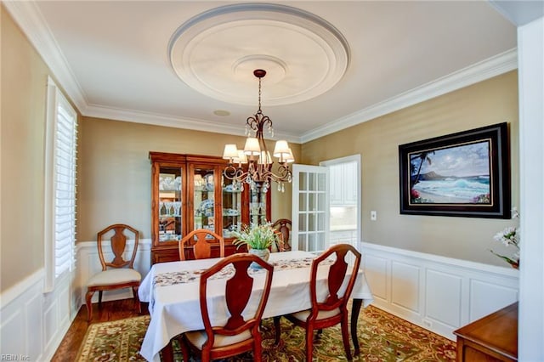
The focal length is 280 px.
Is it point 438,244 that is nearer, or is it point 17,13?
point 17,13

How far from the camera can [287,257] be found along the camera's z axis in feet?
10.1

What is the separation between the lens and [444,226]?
2.88 m

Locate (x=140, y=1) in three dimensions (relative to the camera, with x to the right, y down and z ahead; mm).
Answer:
(-808, -1106, 1750)

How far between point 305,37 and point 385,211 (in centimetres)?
236

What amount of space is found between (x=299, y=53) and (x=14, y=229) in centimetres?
232

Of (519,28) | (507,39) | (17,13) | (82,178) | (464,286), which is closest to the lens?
(519,28)

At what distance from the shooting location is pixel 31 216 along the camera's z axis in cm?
204

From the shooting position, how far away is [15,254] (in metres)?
1.79

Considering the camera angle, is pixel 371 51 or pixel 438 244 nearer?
pixel 371 51

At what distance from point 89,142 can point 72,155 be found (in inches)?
32.2

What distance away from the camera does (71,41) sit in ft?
7.20

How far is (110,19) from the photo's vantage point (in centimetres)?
193

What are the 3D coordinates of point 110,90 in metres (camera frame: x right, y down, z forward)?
(-1.82, -1.02, 3.21)

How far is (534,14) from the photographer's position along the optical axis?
1.13 meters

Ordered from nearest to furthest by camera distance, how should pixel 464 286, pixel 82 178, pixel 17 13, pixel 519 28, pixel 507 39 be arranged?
pixel 519 28, pixel 17 13, pixel 507 39, pixel 464 286, pixel 82 178

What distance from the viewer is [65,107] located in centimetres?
272

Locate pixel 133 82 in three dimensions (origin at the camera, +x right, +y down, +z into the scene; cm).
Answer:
(-145, -103, 296)

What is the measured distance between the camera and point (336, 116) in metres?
4.13

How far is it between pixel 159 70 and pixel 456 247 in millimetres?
3330

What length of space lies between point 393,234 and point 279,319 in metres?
1.74

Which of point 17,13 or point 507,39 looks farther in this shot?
point 507,39

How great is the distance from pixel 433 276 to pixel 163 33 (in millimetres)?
3356
